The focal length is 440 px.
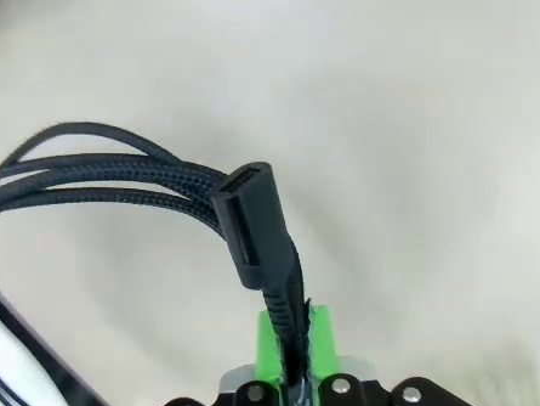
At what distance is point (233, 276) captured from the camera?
25.8 centimetres

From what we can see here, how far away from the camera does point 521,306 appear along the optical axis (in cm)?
24.5

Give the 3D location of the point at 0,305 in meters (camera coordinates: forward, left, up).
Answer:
(0.293, 0.211, -0.078)

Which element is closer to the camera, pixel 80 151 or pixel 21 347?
pixel 80 151

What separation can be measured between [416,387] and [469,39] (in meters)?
0.17

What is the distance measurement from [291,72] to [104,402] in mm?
290

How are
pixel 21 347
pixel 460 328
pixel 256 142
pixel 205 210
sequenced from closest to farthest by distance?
1. pixel 205 210
2. pixel 256 142
3. pixel 460 328
4. pixel 21 347

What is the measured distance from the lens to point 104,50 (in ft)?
0.71

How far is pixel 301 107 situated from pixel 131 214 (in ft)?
0.38

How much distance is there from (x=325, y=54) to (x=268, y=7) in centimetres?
3.6

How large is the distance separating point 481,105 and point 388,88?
0.165 feet

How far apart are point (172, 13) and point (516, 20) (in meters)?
0.18

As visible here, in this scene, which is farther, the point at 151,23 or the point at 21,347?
the point at 21,347

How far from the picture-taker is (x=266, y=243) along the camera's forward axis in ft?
0.37

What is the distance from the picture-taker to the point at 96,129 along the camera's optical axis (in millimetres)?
230

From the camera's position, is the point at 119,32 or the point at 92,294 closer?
the point at 119,32

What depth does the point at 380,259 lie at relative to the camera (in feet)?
0.80

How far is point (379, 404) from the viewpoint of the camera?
0.10 m

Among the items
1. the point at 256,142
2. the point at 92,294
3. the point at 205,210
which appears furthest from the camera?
the point at 92,294

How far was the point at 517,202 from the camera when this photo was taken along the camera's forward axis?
22.3cm

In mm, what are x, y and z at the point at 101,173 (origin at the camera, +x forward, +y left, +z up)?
(128, 51, 10)

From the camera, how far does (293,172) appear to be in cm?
23.2

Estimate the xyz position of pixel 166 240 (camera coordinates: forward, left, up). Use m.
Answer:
(0.255, 0.061, -0.022)
